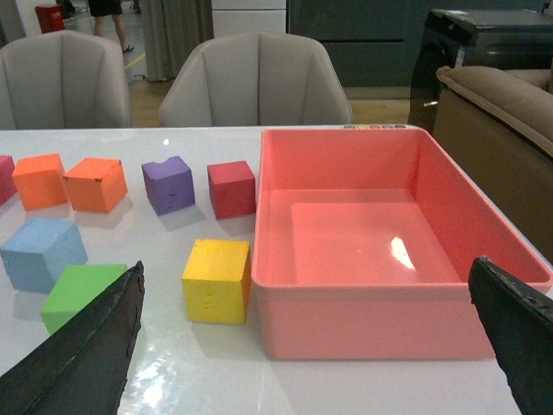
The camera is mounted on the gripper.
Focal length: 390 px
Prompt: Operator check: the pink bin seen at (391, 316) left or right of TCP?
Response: Looks like right.

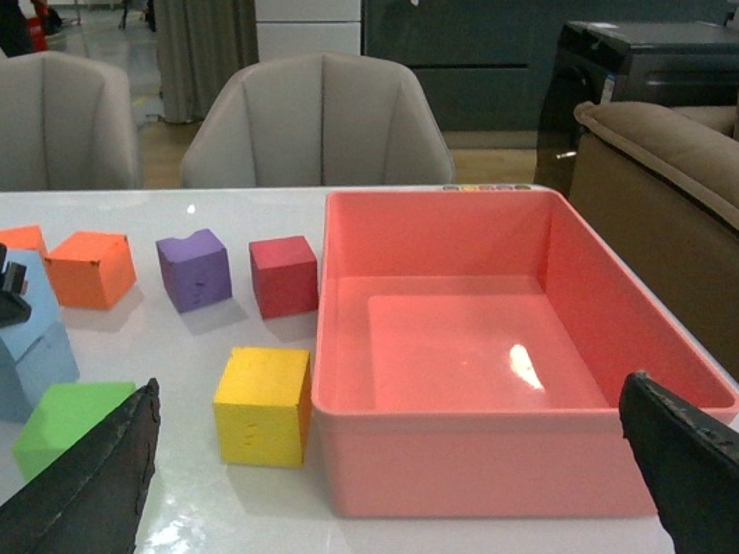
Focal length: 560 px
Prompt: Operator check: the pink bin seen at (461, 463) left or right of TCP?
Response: Looks like right.

